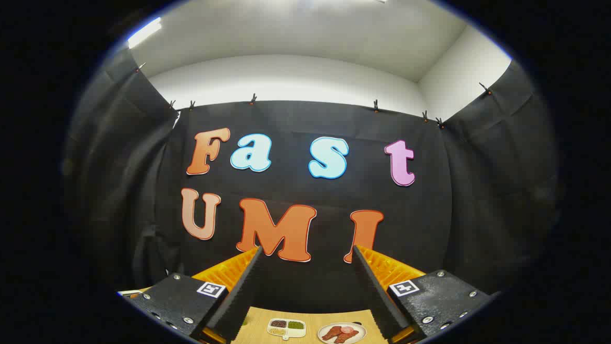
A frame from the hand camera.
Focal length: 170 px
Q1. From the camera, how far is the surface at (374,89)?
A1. 1248 mm.

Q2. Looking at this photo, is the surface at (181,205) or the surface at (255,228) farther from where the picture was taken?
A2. The surface at (181,205).

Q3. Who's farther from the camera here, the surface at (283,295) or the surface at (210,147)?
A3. The surface at (210,147).

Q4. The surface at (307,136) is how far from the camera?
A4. 791 mm.

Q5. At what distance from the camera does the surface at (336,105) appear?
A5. 837 mm.

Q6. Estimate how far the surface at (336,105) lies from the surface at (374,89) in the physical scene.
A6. 734 mm.

